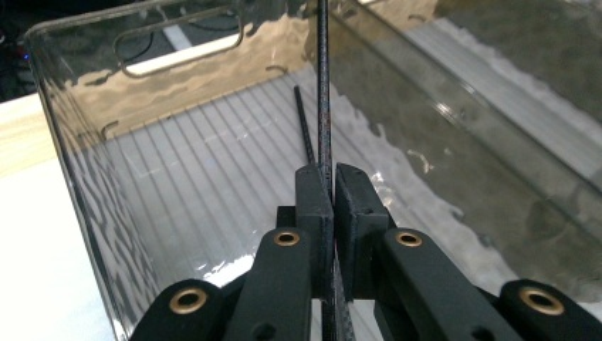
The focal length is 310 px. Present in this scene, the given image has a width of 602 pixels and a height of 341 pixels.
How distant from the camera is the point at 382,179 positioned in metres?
0.21

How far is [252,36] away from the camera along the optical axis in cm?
22.9

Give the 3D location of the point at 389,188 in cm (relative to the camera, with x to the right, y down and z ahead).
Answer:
(6.0, 1.2, 20.5)

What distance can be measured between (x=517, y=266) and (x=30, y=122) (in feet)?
1.05

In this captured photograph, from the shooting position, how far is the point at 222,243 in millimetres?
177

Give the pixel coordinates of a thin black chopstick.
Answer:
(324,91)

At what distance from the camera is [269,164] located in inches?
8.23

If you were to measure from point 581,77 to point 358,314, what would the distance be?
256 millimetres

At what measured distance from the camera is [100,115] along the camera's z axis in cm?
20.6

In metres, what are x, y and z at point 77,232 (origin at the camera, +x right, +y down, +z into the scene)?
(-0.127, 0.036, 0.174)

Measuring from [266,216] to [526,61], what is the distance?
265mm

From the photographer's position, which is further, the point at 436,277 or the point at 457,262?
the point at 457,262

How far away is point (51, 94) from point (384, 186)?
192 millimetres

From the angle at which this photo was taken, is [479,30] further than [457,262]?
Yes

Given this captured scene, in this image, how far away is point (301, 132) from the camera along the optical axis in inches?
8.88

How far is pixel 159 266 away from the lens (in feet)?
0.55

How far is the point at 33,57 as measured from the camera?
0.15 m
